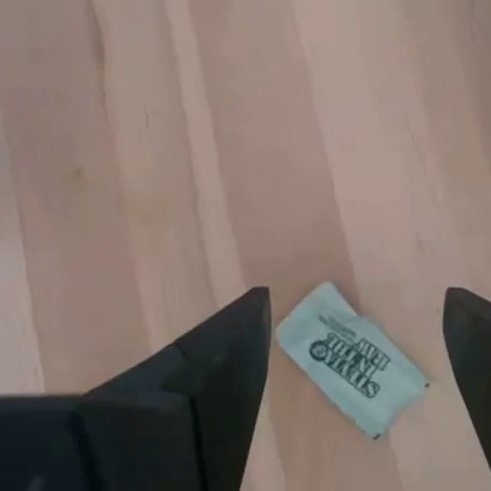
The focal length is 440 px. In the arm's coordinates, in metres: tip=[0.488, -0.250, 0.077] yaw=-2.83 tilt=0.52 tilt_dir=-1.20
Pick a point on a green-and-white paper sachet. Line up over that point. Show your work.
Green-and-white paper sachet: at (334, 343)
Where the gripper would land: (342, 319)
Offset right in the picture: about -0.003 m
Offset up in the picture: about -0.010 m
Picture right, in the arm's axes = (cos(yaw), sin(yaw)) = (cos(-2.83), sin(-2.83)) = (-0.952, -0.307)
Picture up, in the arm's axes = (-sin(yaw), cos(yaw)) = (0.307, -0.952)
Move = offset right * picture right + offset up * picture up = -0.003 * (-0.952, -0.307) + (-0.010) * (0.307, -0.952) = (0.000, 0.010) m
New position = tip + move = (0.488, -0.250) + (0.000, 0.010) = (0.488, -0.240) m
Length of the move = sqrt(0.000^2 + 0.010^2) = 0.010 m
Lined up before the move (within 0.02 m)? 0.010 < 0.02, so yes
